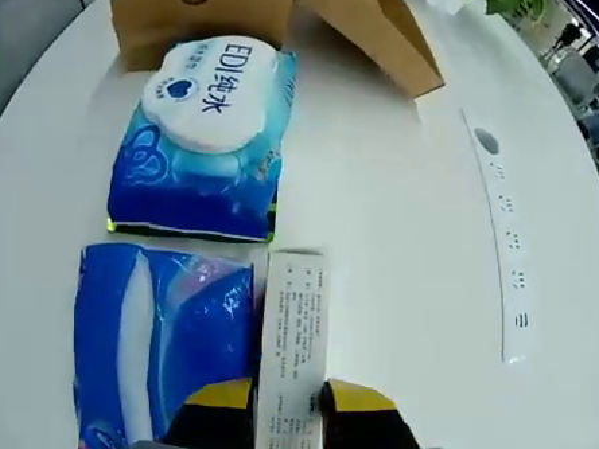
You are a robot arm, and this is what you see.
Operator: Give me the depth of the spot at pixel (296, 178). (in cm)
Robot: about 21.0 cm
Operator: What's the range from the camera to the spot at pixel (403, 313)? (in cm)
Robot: about 19.0 cm
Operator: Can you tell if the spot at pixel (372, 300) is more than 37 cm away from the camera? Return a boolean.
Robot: false
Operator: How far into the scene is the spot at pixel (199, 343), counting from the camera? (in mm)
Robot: about 111 mm
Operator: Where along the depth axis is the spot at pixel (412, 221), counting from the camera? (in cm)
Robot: about 21.9 cm
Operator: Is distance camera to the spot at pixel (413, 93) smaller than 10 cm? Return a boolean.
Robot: false
